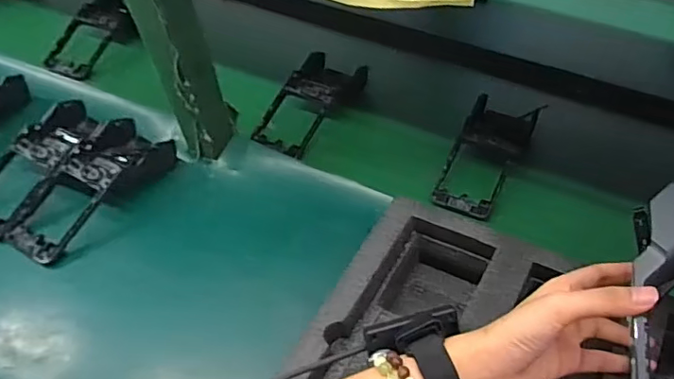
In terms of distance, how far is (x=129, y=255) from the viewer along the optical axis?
618 mm

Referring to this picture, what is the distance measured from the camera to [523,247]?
454 mm

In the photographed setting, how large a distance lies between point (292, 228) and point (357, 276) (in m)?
0.17

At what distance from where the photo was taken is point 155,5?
55.3cm

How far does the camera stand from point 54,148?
0.69 metres

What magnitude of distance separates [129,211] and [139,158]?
5.9 centimetres

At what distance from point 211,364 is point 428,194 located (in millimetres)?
289

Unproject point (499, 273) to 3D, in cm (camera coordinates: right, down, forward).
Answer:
(13.7, 7.1, 44.2)

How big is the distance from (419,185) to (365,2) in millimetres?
247

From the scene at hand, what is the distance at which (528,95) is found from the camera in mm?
782

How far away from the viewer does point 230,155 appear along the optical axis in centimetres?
68.6

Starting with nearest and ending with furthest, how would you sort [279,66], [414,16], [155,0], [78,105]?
[155,0], [78,105], [279,66], [414,16]

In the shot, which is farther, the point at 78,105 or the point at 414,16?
the point at 414,16

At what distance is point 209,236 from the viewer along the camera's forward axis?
0.63 m

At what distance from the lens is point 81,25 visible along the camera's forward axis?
35.25 inches

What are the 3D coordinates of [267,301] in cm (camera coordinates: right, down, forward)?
(-6.6, 11.5, 56.4)

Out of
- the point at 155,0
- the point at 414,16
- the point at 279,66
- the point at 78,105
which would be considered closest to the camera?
the point at 155,0

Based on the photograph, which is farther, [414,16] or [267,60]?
[414,16]

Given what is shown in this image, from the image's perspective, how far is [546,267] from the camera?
43.5 cm

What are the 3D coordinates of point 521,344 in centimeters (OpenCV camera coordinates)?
(11.9, 10.0, 33.3)

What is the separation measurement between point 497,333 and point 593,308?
0.06 metres

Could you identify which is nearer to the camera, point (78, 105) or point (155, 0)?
point (155, 0)

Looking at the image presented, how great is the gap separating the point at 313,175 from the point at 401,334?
31.8 cm
